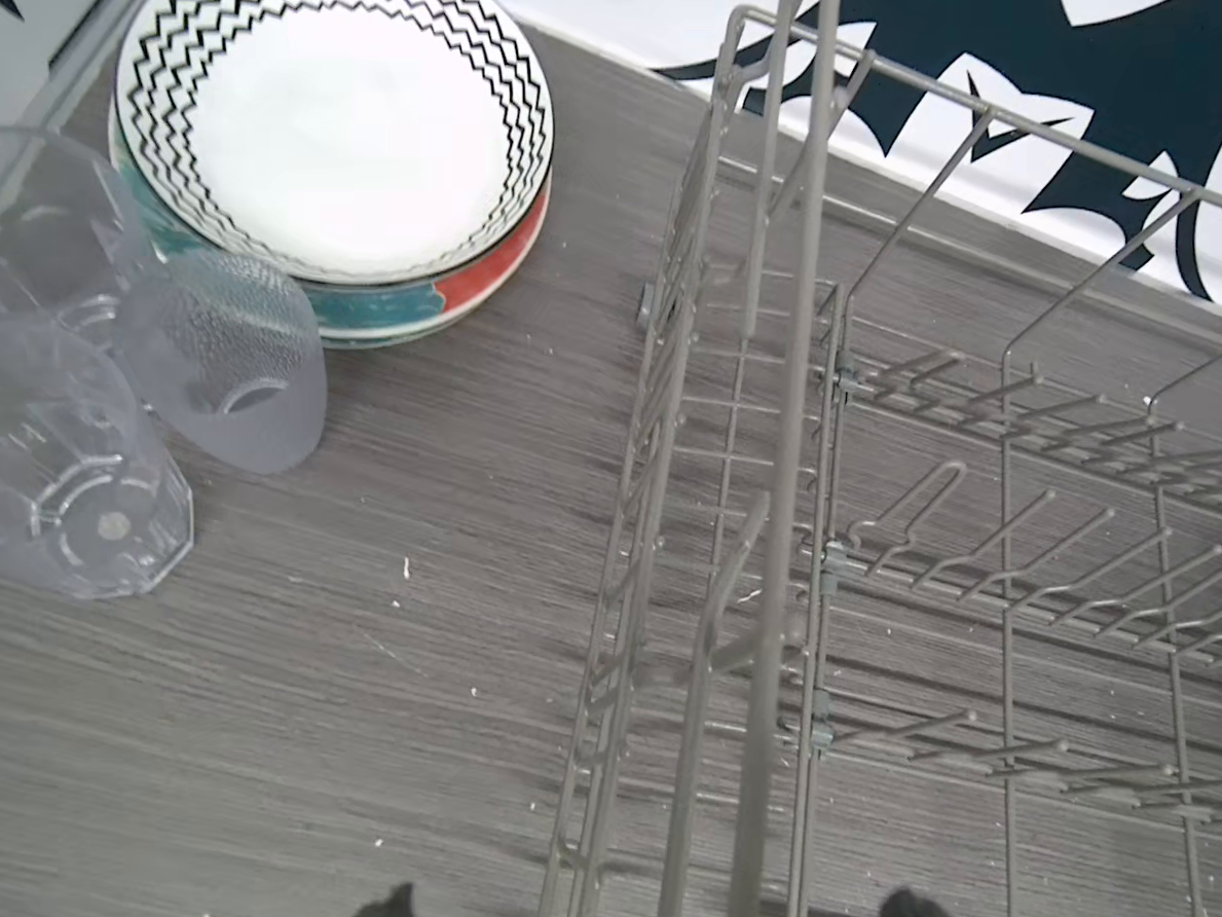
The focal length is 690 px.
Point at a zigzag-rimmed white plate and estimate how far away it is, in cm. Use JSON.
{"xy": [332, 95], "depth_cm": 38.6}
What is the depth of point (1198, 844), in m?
0.403
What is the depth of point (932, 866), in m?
0.359
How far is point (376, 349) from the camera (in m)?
0.377
